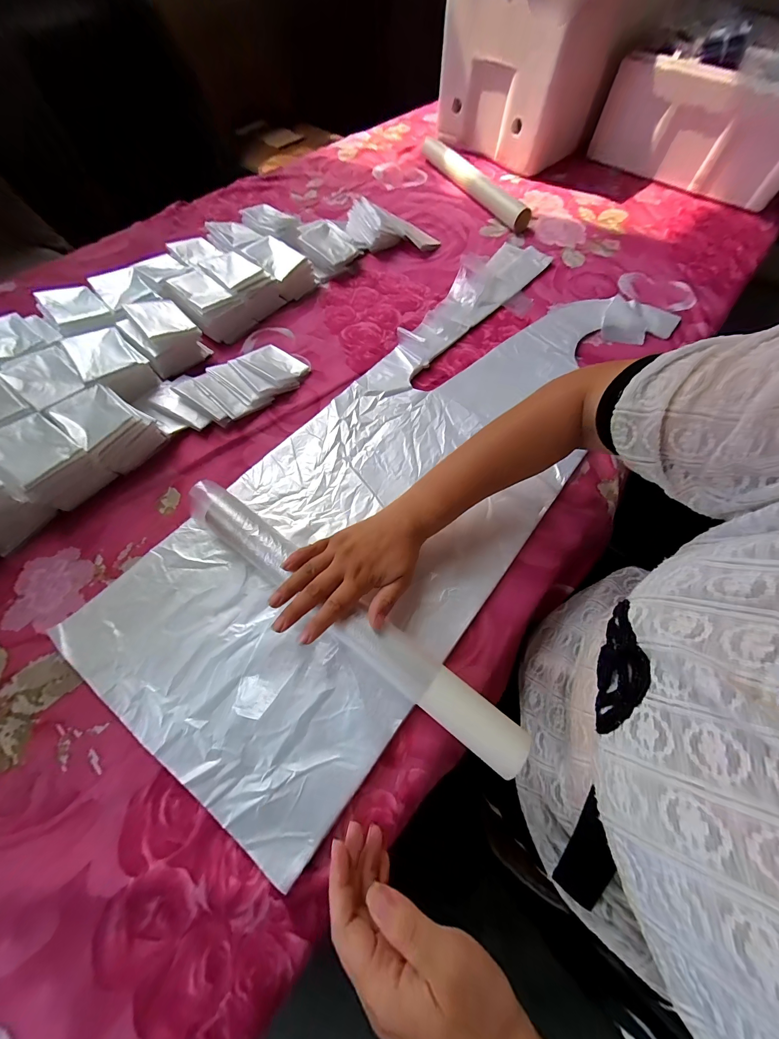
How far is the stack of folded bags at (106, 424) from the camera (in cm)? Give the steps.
Edge pixels: (69, 397), (145, 461)
Physical size ≈ 11.9 cm
Apparent size = √((145 − 69)² + (461 − 397)²) = 99 px
Focal length ≈ 340 px
Depth = focal length × physical size / apparent size = 340 × 11.9 / 99 = 40.9 cm
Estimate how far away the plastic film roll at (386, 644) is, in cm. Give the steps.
Edge pixels: (194, 487), (523, 763)
Physical size ≈ 40.8 cm
Apparent size = √((523 − 194)² + (763 − 487)²) = 429 px
Depth = focal length × physical size / apparent size = 340 × 40.8 / 429 = 32.3 cm
